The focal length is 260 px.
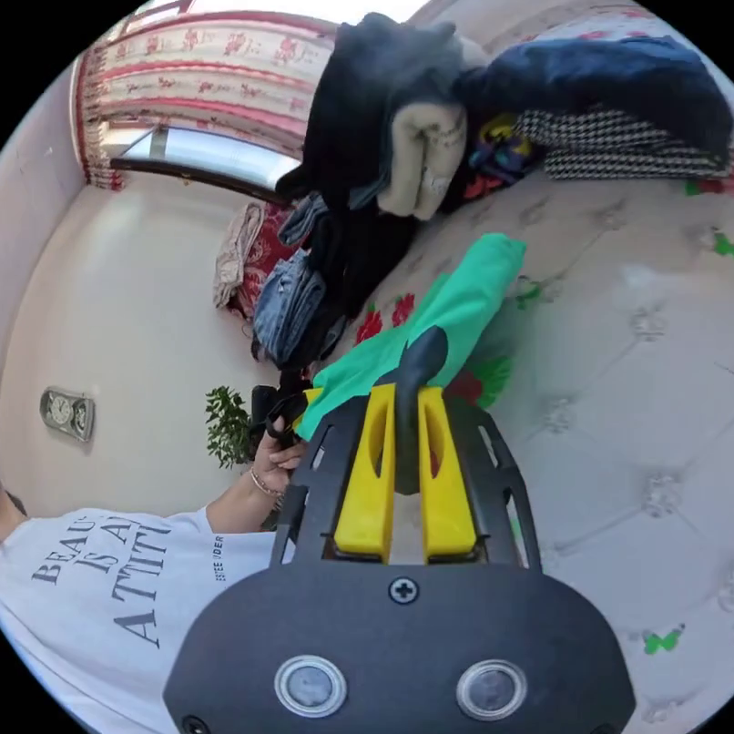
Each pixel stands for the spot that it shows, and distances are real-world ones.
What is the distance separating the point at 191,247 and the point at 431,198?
6.584 ft

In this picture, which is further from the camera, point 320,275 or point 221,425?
point 221,425

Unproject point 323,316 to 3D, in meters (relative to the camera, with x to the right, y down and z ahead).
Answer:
(-0.153, -0.178, 0.890)

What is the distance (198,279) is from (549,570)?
7.424ft

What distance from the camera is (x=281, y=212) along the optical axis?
1.544 metres

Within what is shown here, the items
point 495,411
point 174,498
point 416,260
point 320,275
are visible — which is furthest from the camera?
point 174,498

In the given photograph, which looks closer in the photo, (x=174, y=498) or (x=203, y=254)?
(x=174, y=498)

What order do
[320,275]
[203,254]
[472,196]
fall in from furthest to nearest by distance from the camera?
[203,254] > [320,275] > [472,196]

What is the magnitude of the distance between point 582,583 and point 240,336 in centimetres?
205.4

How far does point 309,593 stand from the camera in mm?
41

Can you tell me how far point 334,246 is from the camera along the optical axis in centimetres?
68.3

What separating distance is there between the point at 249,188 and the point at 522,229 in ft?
5.783

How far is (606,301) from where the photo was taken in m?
0.191

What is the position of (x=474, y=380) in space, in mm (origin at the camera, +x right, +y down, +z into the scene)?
(147, 17, 331)

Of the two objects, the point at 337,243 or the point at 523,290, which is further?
the point at 337,243

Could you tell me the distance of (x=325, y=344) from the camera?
0.999 metres

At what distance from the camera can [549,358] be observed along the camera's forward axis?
0.239 m

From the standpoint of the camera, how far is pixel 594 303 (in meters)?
0.205

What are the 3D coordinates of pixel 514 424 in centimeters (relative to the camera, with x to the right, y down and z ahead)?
(16.7, 6.3, 25.2)

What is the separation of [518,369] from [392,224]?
20.79 inches

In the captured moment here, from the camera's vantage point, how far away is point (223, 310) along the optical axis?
174.1 cm

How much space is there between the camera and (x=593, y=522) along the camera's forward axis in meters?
0.143

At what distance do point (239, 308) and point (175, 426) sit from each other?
3.016 feet
